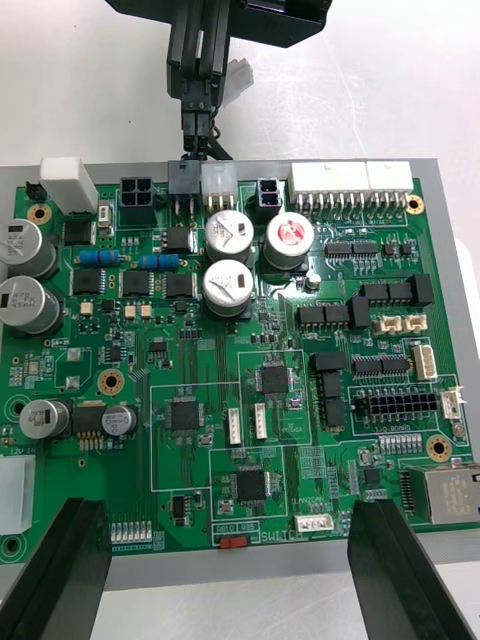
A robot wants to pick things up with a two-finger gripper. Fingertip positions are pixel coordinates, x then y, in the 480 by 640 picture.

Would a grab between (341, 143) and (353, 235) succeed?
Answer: Yes

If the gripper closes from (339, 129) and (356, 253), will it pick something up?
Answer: Yes

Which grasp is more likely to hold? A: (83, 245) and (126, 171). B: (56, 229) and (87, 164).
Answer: B

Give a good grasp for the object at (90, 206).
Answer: [[63, 238], [102, 163]]

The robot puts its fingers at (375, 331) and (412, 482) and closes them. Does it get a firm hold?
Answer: No

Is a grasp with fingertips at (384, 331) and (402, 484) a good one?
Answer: No

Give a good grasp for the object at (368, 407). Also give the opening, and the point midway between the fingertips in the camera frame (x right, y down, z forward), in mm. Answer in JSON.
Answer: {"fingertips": [[321, 419], [461, 389]], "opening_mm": 55, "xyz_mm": [58, 30, 143]}

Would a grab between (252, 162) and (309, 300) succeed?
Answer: Yes

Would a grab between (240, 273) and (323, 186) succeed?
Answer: No

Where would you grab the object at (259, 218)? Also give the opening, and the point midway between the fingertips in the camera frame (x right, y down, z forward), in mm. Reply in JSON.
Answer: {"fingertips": [[224, 158], [324, 311]], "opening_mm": 76, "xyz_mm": [15, -36, 156]}

